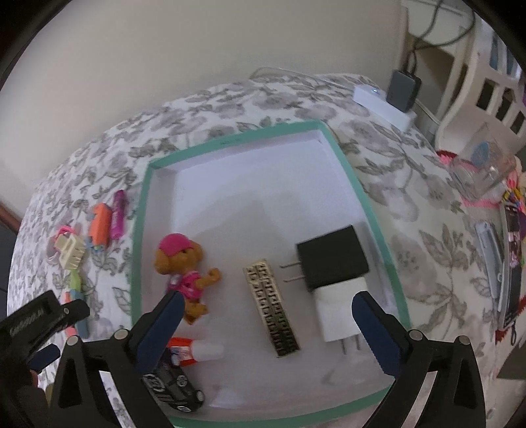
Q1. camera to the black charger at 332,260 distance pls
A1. Around 0.147 m.

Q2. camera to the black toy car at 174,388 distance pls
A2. Around 0.109 m.

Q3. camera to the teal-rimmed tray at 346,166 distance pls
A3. Around 0.190 m.

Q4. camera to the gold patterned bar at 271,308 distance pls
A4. Around 0.149 m.

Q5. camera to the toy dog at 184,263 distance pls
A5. Around 0.159 m.

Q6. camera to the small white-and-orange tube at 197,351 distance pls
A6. Around 0.137 m.

